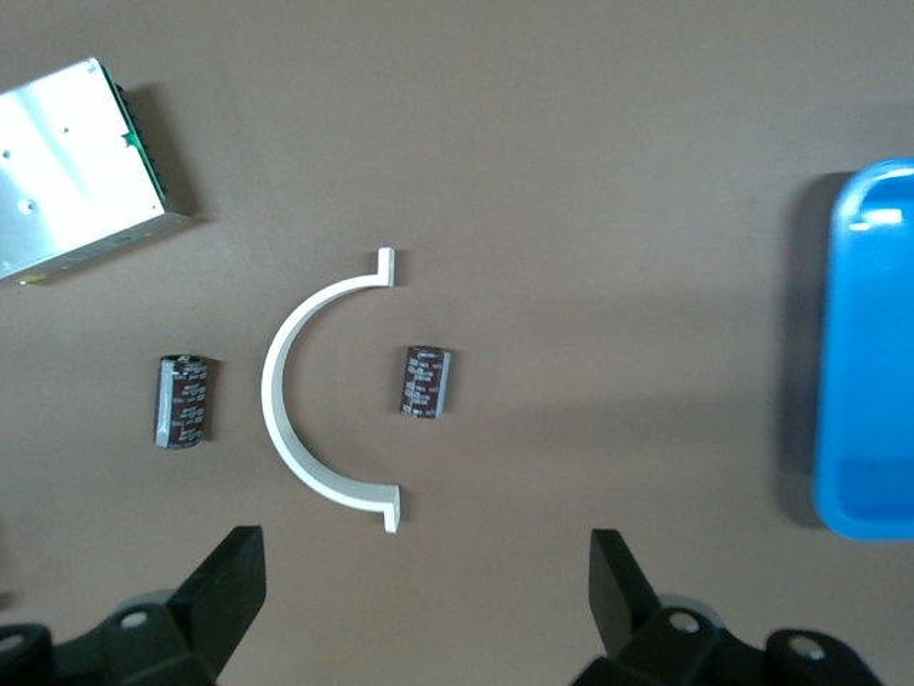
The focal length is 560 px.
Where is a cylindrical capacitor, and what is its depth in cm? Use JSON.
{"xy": [182, 372], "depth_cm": 37.3}
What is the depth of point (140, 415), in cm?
40.5
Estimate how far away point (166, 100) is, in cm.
37.4
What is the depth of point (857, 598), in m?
0.434
